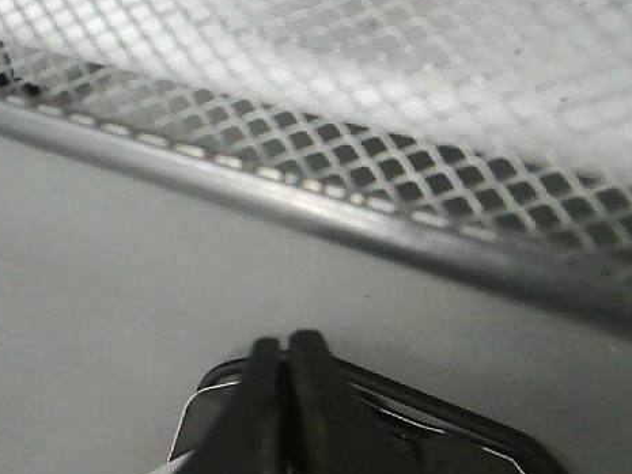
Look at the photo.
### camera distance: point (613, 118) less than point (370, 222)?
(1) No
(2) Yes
(2)

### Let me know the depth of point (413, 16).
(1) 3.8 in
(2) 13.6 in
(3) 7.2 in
(3)

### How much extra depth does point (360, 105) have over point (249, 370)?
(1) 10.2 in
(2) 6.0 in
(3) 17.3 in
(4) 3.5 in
(4)

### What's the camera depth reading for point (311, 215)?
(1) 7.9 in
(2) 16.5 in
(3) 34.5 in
(1)

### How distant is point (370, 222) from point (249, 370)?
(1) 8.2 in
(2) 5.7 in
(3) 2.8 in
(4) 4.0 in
(4)

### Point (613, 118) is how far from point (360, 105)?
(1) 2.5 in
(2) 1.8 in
(1)

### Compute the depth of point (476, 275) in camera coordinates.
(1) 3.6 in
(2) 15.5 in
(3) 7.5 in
(3)

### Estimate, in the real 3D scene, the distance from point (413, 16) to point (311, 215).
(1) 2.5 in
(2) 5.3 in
(1)

